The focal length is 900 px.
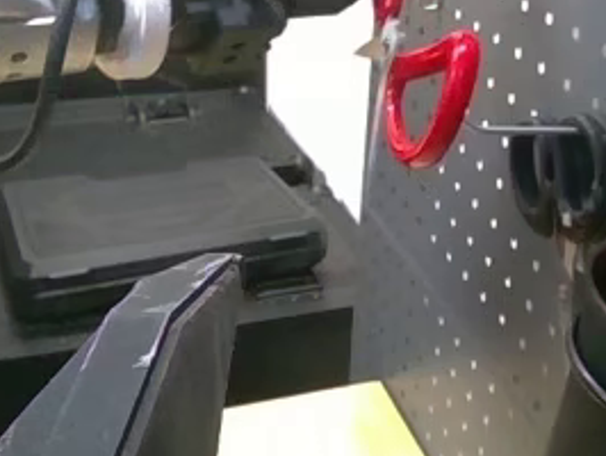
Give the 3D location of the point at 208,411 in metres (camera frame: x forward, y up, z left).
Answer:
(0.112, -0.022, 0.011)

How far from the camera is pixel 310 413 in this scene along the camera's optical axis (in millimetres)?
683

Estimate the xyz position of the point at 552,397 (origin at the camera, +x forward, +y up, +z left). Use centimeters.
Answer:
(45.4, -8.8, -12.9)

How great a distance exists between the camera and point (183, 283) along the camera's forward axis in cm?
11.1

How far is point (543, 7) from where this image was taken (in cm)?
42.6

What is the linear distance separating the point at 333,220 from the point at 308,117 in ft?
0.71

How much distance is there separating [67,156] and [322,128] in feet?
1.18

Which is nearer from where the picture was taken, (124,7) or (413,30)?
(124,7)

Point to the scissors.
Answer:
(424, 74)

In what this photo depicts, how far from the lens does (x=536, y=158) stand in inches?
15.25

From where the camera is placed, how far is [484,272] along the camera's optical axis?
1.697ft

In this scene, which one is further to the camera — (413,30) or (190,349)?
(413,30)

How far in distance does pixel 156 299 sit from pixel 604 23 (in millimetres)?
322

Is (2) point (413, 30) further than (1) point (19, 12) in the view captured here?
Yes

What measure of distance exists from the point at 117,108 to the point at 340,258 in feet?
1.97

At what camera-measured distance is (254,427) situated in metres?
0.67

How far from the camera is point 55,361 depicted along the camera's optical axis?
92.5 centimetres

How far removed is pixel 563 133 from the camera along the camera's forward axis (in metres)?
0.35
